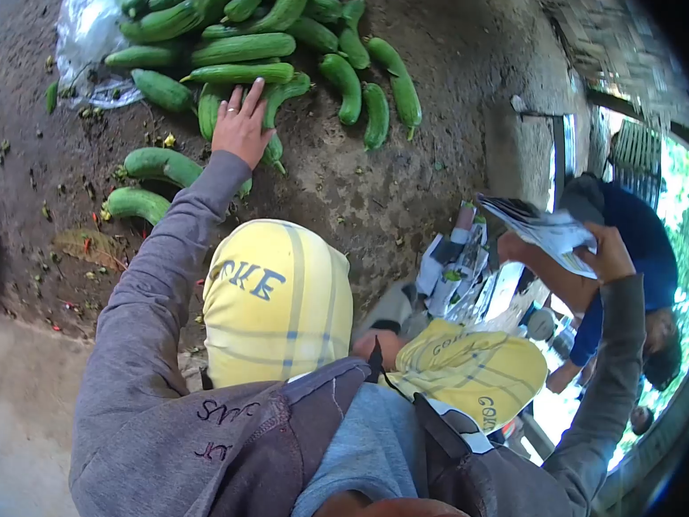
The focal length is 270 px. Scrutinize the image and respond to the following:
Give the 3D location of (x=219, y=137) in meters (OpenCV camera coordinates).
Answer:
(-0.181, -0.182, 0.345)

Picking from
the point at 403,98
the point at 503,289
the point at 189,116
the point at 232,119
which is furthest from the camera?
the point at 503,289

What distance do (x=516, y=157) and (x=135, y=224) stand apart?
1.153 metres

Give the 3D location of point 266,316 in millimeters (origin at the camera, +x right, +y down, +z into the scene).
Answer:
(-60, 45, 201)

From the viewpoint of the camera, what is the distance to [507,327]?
1.343 m

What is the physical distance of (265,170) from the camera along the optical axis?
0.491 meters

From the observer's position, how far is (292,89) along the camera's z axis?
0.410 m

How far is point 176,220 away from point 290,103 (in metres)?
0.322

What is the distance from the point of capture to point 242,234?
21.7 cm

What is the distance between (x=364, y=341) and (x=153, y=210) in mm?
559

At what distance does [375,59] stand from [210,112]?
1.203ft

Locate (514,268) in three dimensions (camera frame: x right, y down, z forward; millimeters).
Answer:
(769, 44, 1052)

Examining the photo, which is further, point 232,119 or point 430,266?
point 430,266

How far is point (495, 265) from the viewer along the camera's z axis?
0.857 meters

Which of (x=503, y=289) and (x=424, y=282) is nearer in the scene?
(x=424, y=282)

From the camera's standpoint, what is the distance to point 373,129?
1.688ft

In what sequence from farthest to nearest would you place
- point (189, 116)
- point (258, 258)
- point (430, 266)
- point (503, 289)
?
point (503, 289)
point (430, 266)
point (189, 116)
point (258, 258)

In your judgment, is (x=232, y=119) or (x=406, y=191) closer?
(x=232, y=119)

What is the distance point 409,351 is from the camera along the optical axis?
551 mm

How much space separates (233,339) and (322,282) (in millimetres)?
94

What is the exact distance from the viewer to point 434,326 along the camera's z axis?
588mm

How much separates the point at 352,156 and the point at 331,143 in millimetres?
56

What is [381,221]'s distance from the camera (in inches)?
25.58
